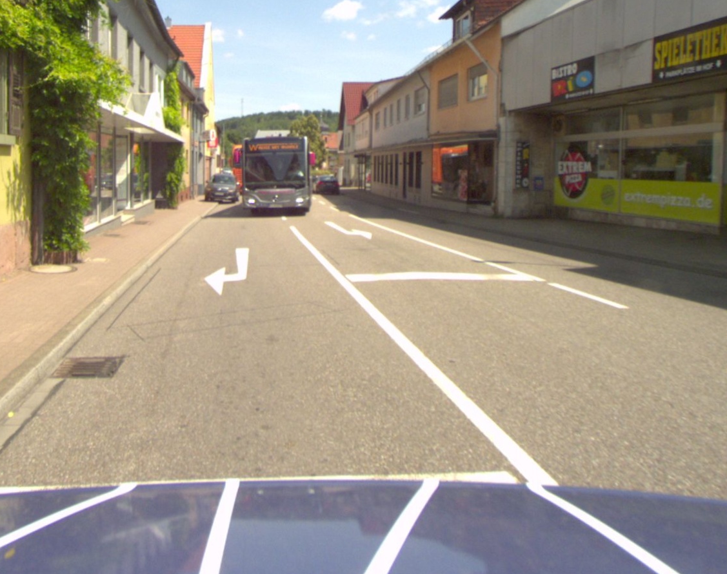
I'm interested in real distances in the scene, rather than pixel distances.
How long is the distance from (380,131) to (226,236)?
97.3 feet

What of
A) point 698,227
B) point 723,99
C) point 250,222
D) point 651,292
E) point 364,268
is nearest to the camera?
point 651,292

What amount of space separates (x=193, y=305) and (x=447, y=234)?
11348mm

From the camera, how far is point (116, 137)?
54.4 feet

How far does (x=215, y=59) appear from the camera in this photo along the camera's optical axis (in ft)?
153

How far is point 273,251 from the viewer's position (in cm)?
1270

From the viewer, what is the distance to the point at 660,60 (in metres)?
13.8

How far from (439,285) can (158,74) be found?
699 inches

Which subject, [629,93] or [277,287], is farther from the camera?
[629,93]

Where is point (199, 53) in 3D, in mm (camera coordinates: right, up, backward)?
(-13167, 18536, -43449)

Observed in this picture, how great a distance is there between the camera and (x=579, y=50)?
53.9 ft

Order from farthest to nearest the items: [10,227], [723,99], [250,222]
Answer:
[250,222], [723,99], [10,227]

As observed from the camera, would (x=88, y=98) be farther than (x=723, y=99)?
No

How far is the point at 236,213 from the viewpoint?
79.3 feet

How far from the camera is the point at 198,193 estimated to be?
37.3 meters

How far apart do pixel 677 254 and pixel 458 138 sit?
13.1 m

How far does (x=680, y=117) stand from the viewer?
2109cm

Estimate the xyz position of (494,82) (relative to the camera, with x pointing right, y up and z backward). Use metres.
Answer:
(4.39, 7.25, -21.30)

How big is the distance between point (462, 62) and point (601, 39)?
9.18 metres

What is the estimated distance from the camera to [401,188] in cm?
3575

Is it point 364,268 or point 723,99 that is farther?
point 723,99

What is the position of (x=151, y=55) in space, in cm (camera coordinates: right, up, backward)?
(-764, 823, -1912)

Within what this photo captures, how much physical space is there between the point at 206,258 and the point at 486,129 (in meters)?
14.2
